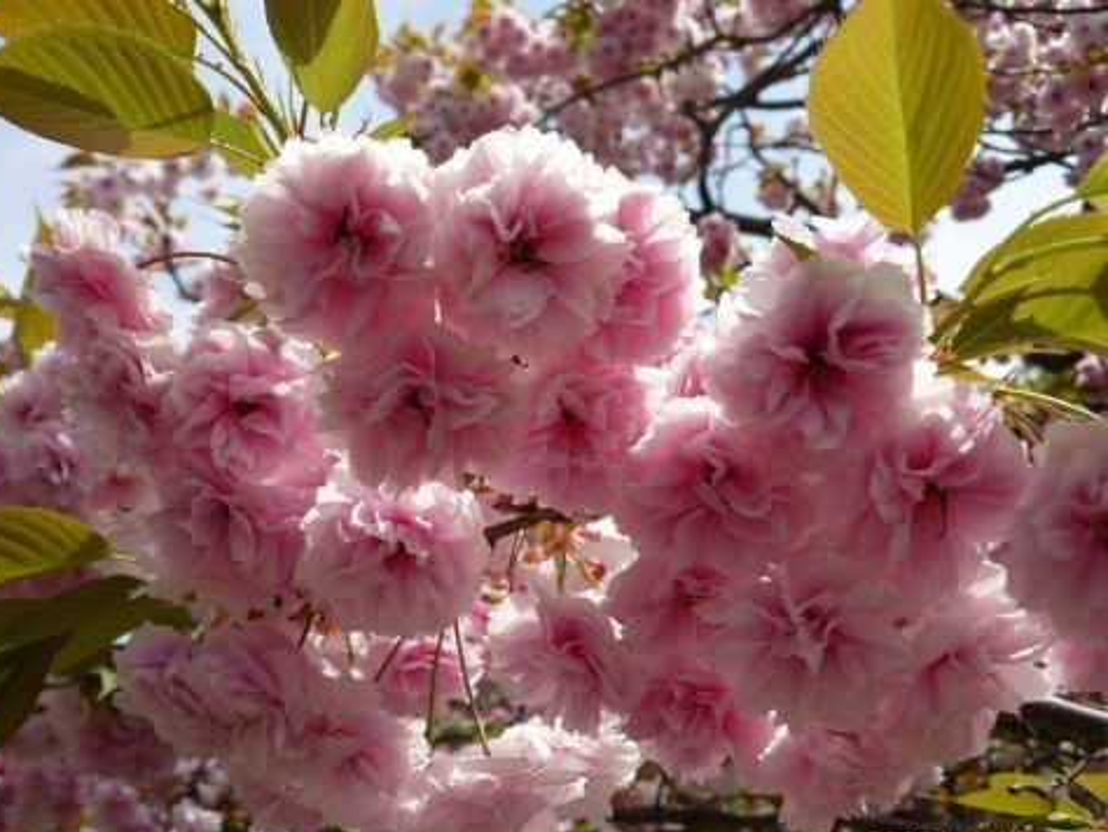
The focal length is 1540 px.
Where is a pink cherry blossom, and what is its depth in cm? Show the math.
Location: (527, 244)
Opposite edges: (506, 129), (545, 358)
Span in the image = √((545 - 506)² + (358 - 129)²) = 232 px
True span ≈ 5.0 cm
Depth = focal length × true span / span in the image = 1540 × 5.0 / 232 = 33.2 cm
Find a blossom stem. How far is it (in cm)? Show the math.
Location: (468, 692)
Opposite edges: (456, 620), (487, 756)
Span in the image = √((487 - 456)² + (756 - 620)²) = 139 px
True span ≈ 3.8 cm
Depth = focal length × true span / span in the image = 1540 × 3.8 / 139 = 42.1 cm
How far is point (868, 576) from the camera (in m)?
0.332
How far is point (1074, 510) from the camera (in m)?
0.308
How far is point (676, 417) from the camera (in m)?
0.335
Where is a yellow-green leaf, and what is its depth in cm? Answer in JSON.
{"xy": [87, 92], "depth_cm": 36.6}
